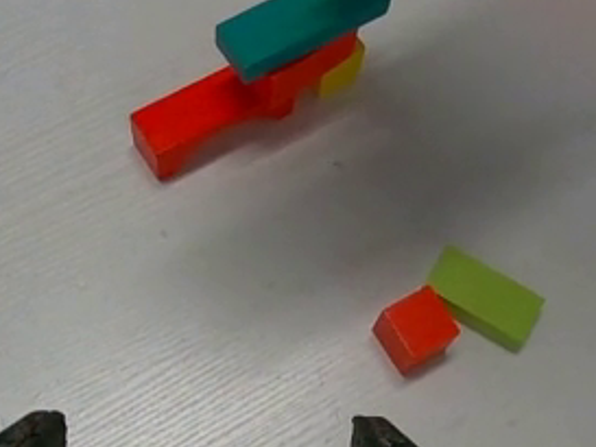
If each object's y is its pixel distance from the top edge of the image, which is nearer zero, the orange-red cube at (413, 330) or the teal bar at (326, 7)? the teal bar
Suppose the photo is turned upside down. Does the teal bar at (326, 7) end up nearer the top than the lime green bar at (501, 308)? no
Reading across the image the way English is read, which one comes earlier, the lime green bar at (501, 308) or the yellow block at (341, 77)? the yellow block
Would the lime green bar at (501, 308) have to shift left in the image to move horizontally toward the yellow block at (341, 77)? yes
